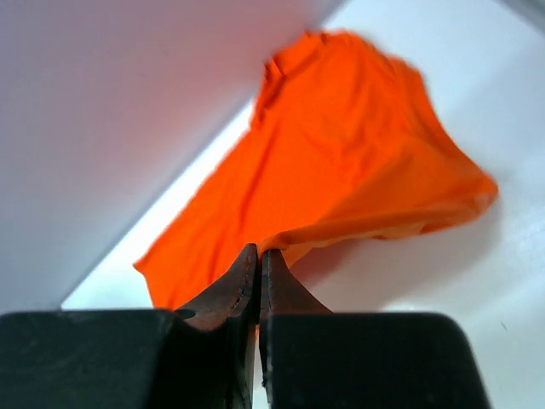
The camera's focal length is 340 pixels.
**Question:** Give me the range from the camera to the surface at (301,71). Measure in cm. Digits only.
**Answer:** 51.7

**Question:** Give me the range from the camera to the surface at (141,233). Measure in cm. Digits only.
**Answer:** 71.3

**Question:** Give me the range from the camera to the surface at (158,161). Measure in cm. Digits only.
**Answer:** 61.2

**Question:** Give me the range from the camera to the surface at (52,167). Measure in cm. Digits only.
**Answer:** 52.6

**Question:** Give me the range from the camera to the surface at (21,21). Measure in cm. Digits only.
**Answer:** 35.9

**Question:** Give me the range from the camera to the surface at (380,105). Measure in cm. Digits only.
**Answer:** 42.6

